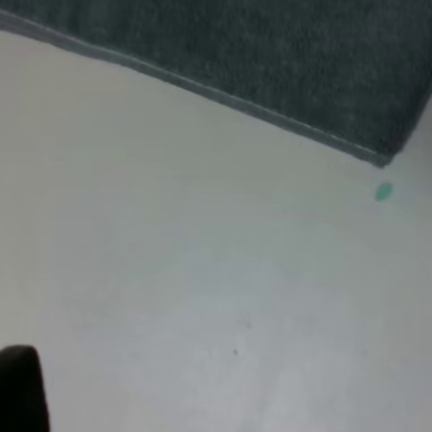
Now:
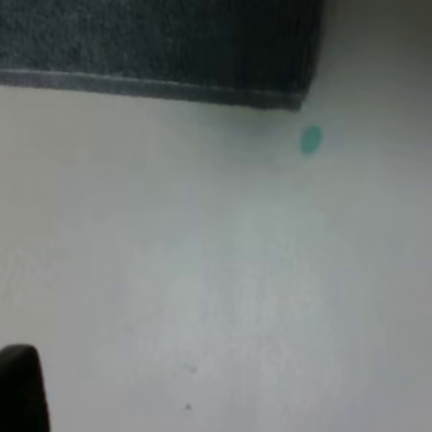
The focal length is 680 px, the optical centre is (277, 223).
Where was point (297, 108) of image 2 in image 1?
[382, 167]
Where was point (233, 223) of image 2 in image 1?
[312, 229]
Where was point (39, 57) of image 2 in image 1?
[230, 82]
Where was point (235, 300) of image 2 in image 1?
[294, 283]
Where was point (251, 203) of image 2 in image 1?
[329, 219]
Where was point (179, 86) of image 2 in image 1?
[310, 127]
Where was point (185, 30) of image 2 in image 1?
[327, 94]
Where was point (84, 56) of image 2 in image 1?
[258, 90]
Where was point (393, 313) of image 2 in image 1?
[401, 328]
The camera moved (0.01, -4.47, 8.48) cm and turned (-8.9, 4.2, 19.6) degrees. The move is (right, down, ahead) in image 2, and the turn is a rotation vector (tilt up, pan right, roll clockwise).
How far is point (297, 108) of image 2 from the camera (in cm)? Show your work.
Same point in image 1: (382, 167)
Lens distortion: small
With the camera's turn undone = (382, 167) rotated by (8.9, -4.2, -19.6) degrees = (291, 37)
Disparity in y = 37 - 108 = -71 px
Pixels from centre = 37 - 223 = -186 px
Depth = (focal length × move down - pixels from centre × move ahead) / disparity = (680 × (-4.47) - (-186) × 8.48) / (-71) = (-3039.6 - (-1577.28)) / (-71) = -1462.32 / (-71) = 20.6 cm
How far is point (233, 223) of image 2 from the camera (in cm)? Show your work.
Same point in image 1: (312, 229)
Lens distortion: small
With the camera's turn undone = (312, 229) rotated by (8.9, -4.2, -19.6) degrees = (245, 121)
Disparity in y = 121 - 223 = -102 px
Pixels from centre = 121 - 223 = -102 px
Depth = (focal length × move down - pixels from centre × move ahead) / disparity = (680 × (-4.47) - (-102) × 8.48) / (-102) = (-3039.6 - (-864.96)) / (-102) = -2174.64 / (-102) = 21.3 cm
